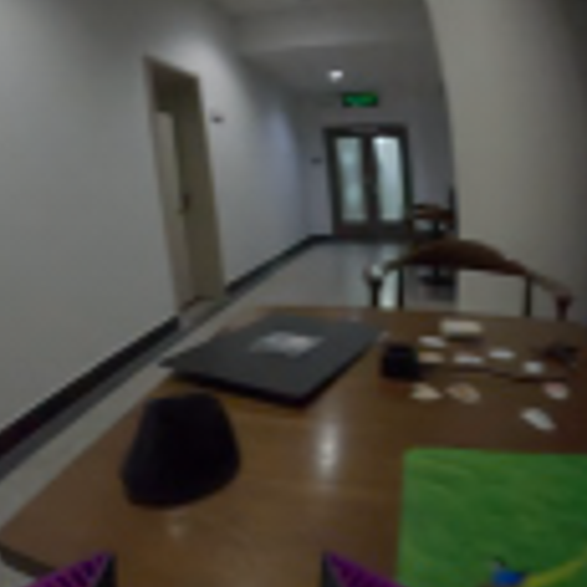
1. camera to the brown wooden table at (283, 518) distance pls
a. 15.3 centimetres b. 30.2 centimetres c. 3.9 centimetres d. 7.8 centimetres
b
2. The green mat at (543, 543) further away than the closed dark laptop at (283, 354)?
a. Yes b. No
b
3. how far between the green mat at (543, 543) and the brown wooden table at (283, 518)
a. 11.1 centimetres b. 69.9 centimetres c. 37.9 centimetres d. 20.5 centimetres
d
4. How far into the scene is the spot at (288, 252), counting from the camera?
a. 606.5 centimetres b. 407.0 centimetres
a
